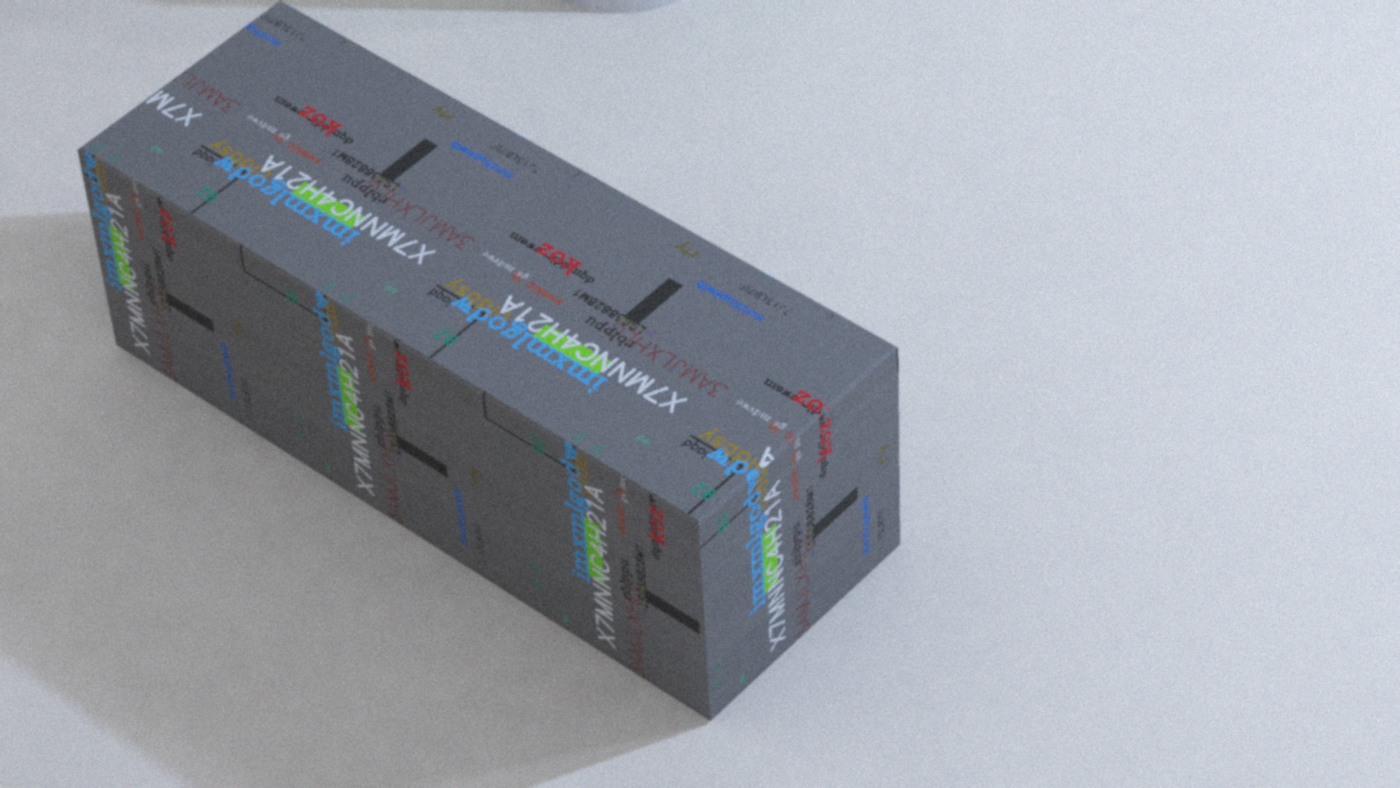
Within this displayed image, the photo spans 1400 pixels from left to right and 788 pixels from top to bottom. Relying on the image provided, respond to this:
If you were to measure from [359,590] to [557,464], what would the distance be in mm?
85

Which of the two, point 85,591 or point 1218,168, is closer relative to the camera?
point 85,591

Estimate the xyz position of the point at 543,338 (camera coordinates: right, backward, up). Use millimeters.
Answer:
(-38, -1005, 13)

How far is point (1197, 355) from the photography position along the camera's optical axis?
1.093 metres

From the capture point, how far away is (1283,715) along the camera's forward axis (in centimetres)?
100.7

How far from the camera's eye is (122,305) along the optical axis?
3.593 feet

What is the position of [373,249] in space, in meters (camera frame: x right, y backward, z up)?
(-0.081, -1.030, 0.036)

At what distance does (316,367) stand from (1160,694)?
8.84 inches

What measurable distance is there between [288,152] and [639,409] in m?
0.130

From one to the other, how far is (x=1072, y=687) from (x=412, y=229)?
0.198 metres

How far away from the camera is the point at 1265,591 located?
3.396 ft

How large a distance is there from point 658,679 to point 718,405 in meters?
0.075

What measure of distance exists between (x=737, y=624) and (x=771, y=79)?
0.228 metres

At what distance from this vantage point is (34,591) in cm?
105.2

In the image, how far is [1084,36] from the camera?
1183mm

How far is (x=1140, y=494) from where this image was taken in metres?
1.060

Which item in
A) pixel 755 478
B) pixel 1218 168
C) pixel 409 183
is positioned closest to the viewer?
pixel 755 478

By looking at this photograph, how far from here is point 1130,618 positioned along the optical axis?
3.382 feet

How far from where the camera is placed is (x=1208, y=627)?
102.8 centimetres

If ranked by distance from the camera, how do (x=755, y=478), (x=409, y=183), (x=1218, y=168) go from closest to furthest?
(x=755, y=478) < (x=409, y=183) < (x=1218, y=168)

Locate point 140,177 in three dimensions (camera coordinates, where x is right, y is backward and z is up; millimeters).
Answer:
(-141, -1051, 55)
